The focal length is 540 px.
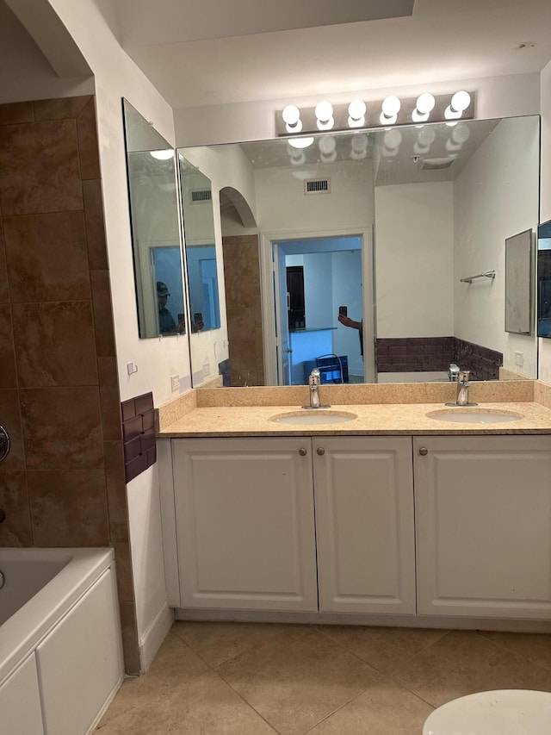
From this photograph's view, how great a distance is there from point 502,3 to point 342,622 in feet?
7.84

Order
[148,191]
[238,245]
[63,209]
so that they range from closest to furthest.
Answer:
[63,209], [148,191], [238,245]

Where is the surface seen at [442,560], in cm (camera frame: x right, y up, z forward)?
(66, -76, 214)

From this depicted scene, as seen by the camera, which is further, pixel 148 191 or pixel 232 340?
pixel 232 340

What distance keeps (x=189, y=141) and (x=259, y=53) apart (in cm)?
65

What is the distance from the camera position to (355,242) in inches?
104

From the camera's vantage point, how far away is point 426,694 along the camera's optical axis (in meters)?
1.87

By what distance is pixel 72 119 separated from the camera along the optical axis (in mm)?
1812

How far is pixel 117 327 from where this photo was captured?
1.90 metres

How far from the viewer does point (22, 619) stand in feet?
4.95

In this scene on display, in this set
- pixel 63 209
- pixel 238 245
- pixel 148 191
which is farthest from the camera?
pixel 238 245

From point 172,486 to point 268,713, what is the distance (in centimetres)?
90

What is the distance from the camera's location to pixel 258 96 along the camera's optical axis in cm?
252

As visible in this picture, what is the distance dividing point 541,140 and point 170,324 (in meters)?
1.84

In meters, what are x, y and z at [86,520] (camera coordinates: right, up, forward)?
(-0.69, -0.56, 1.97)

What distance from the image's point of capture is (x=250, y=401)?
109 inches

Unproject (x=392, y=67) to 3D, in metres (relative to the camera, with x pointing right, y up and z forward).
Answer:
(0.49, 1.26, 2.28)

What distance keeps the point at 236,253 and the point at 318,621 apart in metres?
1.76

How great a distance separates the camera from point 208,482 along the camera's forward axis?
2.24m

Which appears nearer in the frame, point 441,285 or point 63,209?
point 63,209

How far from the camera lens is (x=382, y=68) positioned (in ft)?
7.50

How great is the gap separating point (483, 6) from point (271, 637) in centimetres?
248
